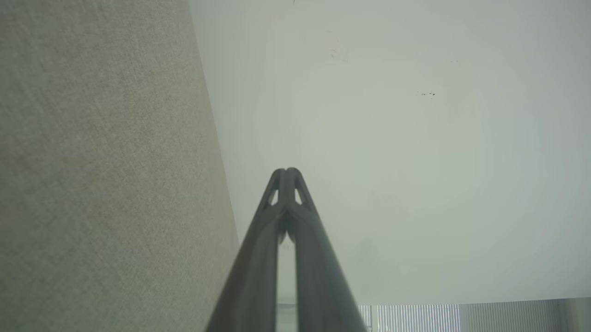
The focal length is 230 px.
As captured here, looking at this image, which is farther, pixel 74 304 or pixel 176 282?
pixel 176 282

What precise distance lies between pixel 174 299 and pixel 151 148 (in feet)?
0.549

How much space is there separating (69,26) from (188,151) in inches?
6.21

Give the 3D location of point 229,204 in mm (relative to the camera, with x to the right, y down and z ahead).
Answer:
(-119, 83, 418)

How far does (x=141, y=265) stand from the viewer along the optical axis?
19.3 cm

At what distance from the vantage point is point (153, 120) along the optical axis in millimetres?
206

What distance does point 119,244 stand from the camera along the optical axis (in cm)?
17.0

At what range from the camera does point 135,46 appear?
18.1cm

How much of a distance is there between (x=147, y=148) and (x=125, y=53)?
0.078 m

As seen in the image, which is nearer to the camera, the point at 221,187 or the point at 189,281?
the point at 189,281

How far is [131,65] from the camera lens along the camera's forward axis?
6.99 inches

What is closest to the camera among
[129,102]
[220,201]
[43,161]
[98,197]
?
[43,161]

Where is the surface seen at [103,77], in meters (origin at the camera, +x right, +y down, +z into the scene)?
(-0.133, -0.058, 0.152)

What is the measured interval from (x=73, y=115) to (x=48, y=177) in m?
0.039

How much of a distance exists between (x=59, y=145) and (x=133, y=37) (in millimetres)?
106

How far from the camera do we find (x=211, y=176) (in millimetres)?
334

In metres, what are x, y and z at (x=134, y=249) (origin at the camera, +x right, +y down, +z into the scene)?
(-0.133, 0.074, 0.184)

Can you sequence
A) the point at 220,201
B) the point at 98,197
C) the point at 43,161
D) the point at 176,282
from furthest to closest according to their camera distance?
the point at 220,201 > the point at 176,282 > the point at 98,197 > the point at 43,161

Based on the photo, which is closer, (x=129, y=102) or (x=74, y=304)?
(x=74, y=304)

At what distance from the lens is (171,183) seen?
0.767 feet

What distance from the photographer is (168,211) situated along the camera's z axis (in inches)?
8.98

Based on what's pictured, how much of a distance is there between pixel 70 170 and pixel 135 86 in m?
0.085

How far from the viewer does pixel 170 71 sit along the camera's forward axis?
23.1 cm
